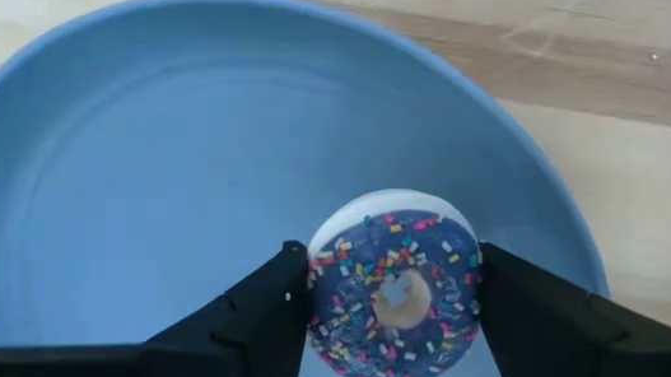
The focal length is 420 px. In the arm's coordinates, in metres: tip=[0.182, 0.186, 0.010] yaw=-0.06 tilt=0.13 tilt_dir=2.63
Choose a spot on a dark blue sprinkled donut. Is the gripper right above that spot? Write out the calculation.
Dark blue sprinkled donut: pixel (391, 288)
Where the gripper would land: (391, 256)
Error right in the image ~ 0.001 m
Error up in the image ~ 0.002 m
Image right, in the arm's axes = (cos(yaw), sin(yaw)) = (cos(-0.06), sin(-0.06)) = (0.998, -0.060)
Image up, in the arm's axes = (-sin(yaw), cos(yaw)) = (0.060, 0.998)
Move = error right * image right + error up * image up = 0.001 * (0.998, -0.060) + 0.002 * (0.060, 0.998) = (0.001, 0.002) m
Goal = tip + move = (0.182, 0.186) + (0.001, 0.002) = (0.183, 0.188) m
Distance to move = sqrt(0.001**2 + 0.002**2) = 0.002 m
Lined up (within 0.02 m)? 0.002 < 0.02, so yes
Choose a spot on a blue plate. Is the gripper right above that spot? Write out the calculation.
Blue plate: pixel (135, 210)
Where the gripper would land: (391, 256)
Error right in the image ~ -0.082 m
Error up in the image ~ 0.004 m
Image right, in the arm's axes = (cos(yaw), sin(yaw)) = (cos(-0.06), sin(-0.06)) = (0.998, -0.060)
Image up, in the arm's axes = (-sin(yaw), cos(yaw)) = (0.060, 0.998)
Move = error right * image right + error up * image up = -0.082 * (0.998, -0.060) + 0.004 * (0.060, 0.998) = (-0.082, 0.009) m
Goal = tip + move = (0.182, 0.186) + (-0.082, 0.009) = (0.100, 0.195) m
Distance to move = sqrt((-0.082)**2 + 0.009**2) = 0.082 m
Lined up (within 0.02 m)? 0.082 >= 0.02, so no
